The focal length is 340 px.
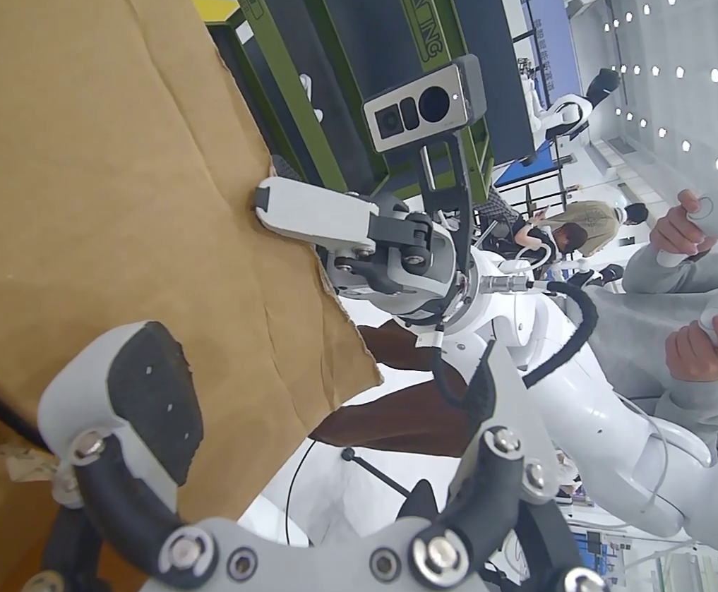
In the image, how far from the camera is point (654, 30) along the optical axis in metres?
4.586

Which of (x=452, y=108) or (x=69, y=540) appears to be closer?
(x=69, y=540)

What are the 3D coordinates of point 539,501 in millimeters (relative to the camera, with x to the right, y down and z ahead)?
(41, 46, 75)

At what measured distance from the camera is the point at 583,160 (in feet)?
18.133

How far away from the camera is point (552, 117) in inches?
107.37

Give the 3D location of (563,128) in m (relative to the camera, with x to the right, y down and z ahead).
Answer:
(1.524, -1.255, 2.735)

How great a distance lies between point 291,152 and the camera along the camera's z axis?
117.6 cm

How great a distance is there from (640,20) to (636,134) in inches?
61.61

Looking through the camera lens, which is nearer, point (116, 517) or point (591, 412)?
point (116, 517)

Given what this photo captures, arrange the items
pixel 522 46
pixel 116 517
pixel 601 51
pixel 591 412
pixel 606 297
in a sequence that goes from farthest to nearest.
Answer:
1. pixel 601 51
2. pixel 522 46
3. pixel 606 297
4. pixel 591 412
5. pixel 116 517

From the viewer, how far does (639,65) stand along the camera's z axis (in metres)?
5.086

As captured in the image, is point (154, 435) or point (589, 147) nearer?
point (154, 435)

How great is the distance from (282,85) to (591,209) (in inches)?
109.75

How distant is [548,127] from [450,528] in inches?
131.59

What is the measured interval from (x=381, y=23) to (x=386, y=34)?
0.103ft

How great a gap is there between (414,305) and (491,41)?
1068 millimetres

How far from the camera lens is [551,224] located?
291.4 centimetres

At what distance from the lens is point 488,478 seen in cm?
7.2

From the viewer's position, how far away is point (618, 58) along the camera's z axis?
207.77 inches

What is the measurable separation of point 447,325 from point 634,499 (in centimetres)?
35.9

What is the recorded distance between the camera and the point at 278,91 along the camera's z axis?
1139mm

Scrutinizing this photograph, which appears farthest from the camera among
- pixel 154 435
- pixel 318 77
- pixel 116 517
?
pixel 318 77

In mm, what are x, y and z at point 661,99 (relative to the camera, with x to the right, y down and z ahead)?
(4165, -2707, 4934)
